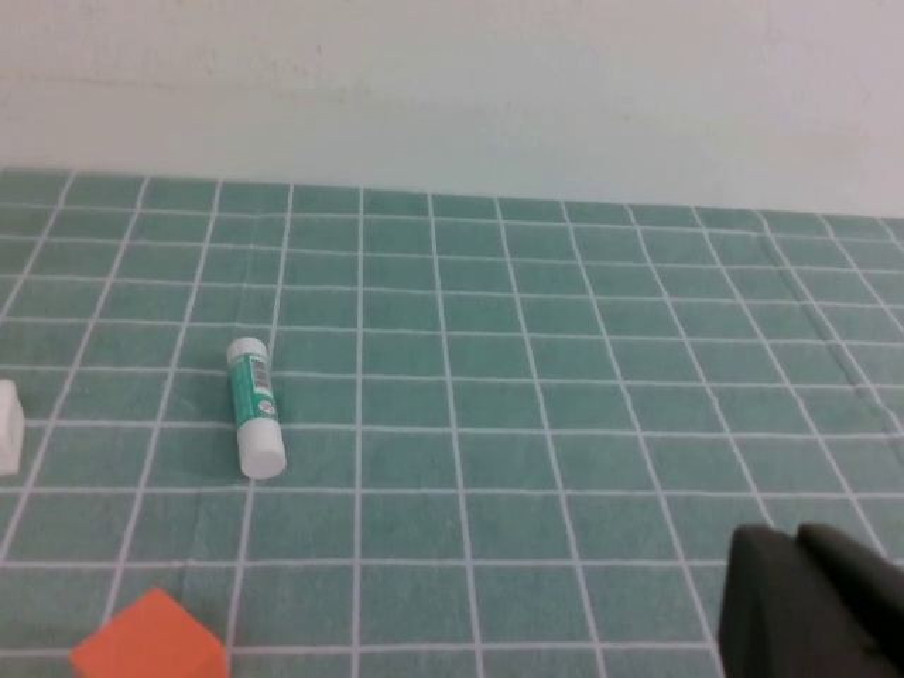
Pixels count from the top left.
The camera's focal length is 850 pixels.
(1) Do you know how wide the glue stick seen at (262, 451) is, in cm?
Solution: Probably around 1.9 cm.
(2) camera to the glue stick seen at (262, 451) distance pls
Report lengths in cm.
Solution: I'd estimate 39.3 cm.
